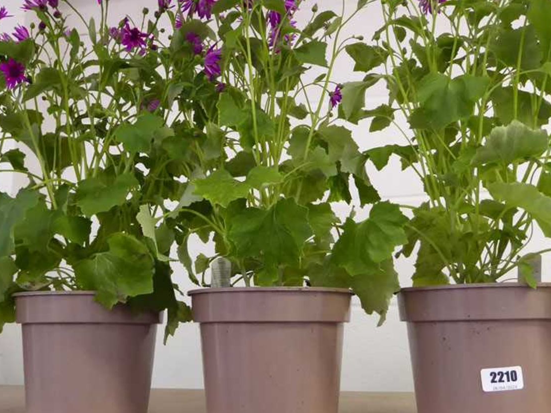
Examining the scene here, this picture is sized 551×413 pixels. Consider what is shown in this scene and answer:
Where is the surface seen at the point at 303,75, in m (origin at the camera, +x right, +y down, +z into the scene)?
(0.06, -0.30, 1.60)

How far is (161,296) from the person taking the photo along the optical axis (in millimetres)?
738

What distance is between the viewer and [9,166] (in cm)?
154

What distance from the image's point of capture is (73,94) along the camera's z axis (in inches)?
31.4

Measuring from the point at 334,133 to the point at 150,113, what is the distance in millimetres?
204

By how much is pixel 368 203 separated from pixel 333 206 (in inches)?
24.0

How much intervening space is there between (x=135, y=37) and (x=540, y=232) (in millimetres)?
839

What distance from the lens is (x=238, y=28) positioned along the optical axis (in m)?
0.74

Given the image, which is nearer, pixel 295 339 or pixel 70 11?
pixel 295 339

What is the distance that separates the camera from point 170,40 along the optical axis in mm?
789

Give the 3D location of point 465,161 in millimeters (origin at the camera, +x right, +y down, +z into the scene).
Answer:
(171, -41, 650)

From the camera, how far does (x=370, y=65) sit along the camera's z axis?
0.79 metres

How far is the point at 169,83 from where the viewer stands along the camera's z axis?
789 mm

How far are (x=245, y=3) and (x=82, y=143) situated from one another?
26cm

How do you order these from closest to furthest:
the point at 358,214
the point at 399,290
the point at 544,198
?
the point at 544,198
the point at 399,290
the point at 358,214

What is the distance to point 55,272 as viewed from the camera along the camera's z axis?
1004 mm

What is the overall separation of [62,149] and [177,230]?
8.4 inches

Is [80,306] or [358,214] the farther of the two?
[358,214]

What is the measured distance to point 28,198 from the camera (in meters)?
0.70

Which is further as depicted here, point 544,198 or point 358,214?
point 358,214

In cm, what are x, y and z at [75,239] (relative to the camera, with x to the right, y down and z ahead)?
(-21, 3, 71)

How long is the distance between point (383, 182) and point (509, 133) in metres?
0.82

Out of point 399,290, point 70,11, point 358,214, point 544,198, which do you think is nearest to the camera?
point 544,198
